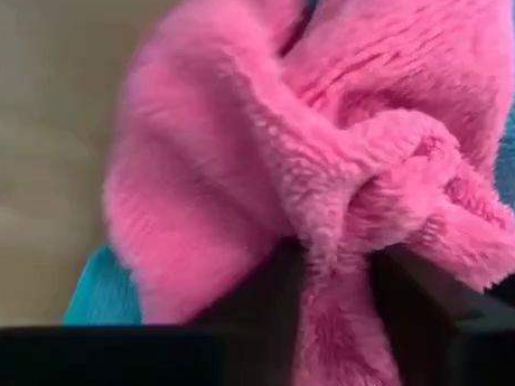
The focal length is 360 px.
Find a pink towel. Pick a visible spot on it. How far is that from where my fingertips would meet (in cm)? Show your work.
Where the fingertips would meet: pixel (343, 248), depth ≈ 10.9 cm
Pink towel: pixel (309, 130), depth ≈ 8.3 cm
Forward = object depth − fingertip depth = 8.3 − 10.9 = -2.6 cm
Right of the fingertips ≈ -1.0 cm
Down from the fingertips ≈ -3.1 cm
Distance = √(forward² + right² + down²) = √((-2.6)² + (-1.0)² + (-3.1)²) = 4.2 cm
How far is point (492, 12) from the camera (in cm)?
9.1
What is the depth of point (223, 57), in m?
0.084
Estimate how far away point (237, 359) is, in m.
0.041
